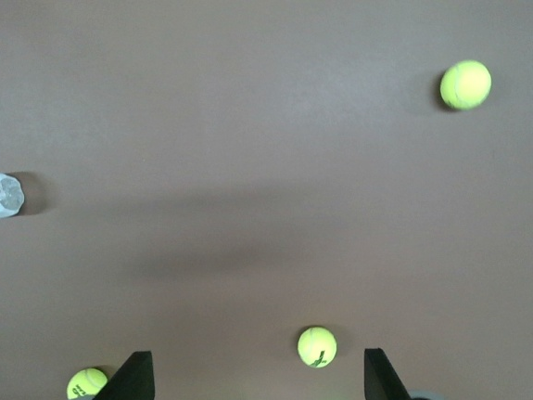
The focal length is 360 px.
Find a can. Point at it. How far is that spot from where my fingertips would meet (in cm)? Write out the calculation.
Where the fingertips would meet: pixel (259, 354), depth ≈ 16.4 cm
Can: pixel (2, 197), depth ≈ 57.2 cm
Forward = object depth − fingertip depth = 57.2 − 16.4 = 40.8 cm
Right of the fingertips ≈ -44.2 cm
Down from the fingertips ≈ -10.3 cm
Straight-line distance = √(forward² + right² + down²) = √(40.8² + (-44.2)² + (-10.3)²) = 61.0 cm
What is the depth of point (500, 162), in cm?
58.4
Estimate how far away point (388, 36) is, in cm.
54.3
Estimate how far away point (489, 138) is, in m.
0.575
